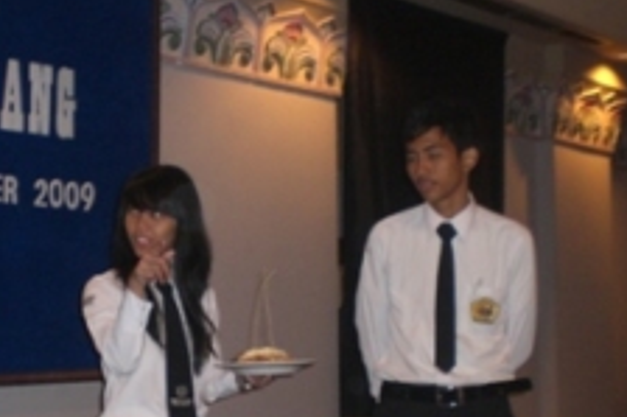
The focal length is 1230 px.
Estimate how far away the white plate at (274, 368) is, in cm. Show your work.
Opposite edges: (221, 365), (314, 363)
Physical size ≈ 22.2 cm
Size in pixels = √((314 - 221)² + (365 - 363)²) = 93 px
Distance = focal length · physical size / size in pixels = 1230 · 22.2 / 93 = 293.6 cm
